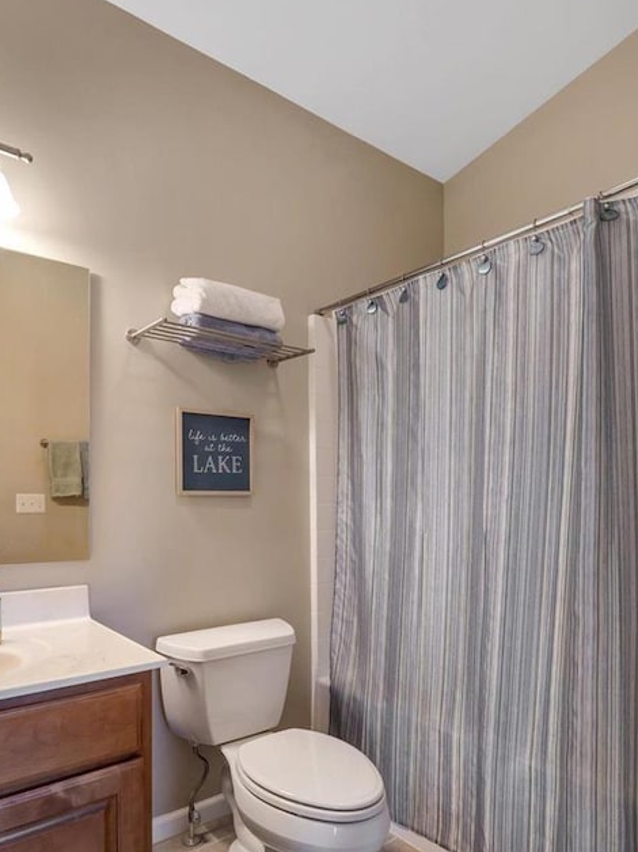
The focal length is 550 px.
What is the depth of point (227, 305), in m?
1.706
